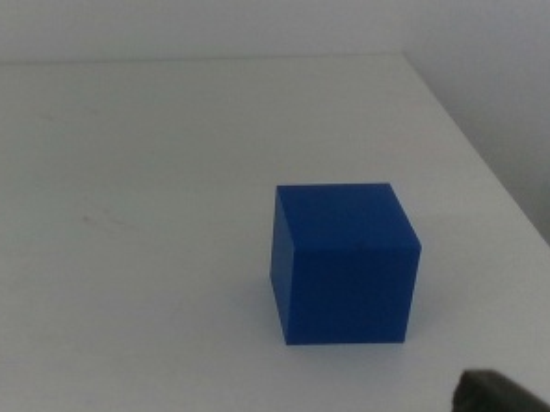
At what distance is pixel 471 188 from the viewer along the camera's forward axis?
495 millimetres

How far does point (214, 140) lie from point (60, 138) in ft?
0.319

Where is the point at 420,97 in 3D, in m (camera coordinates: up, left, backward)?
(0.075, -0.099, -0.600)

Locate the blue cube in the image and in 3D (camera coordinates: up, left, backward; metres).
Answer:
(344, 262), at (-0.023, -0.028, -0.348)

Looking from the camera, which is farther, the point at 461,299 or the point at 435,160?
the point at 435,160

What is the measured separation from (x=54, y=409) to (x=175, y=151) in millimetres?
220

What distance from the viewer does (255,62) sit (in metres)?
0.638

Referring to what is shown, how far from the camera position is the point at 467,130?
2.321 ft

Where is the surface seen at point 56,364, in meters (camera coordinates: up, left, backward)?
(-0.067, 0.091, -0.346)

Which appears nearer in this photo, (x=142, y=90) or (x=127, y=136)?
(x=127, y=136)

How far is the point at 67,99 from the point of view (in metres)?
0.567

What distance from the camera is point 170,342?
36.3 cm

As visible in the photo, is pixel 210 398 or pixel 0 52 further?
pixel 0 52

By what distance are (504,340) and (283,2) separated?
33.4cm

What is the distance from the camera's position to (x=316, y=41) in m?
0.646

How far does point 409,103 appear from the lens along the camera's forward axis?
1.945 feet

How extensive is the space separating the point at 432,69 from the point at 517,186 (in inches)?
5.37

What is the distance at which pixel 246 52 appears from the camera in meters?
0.642
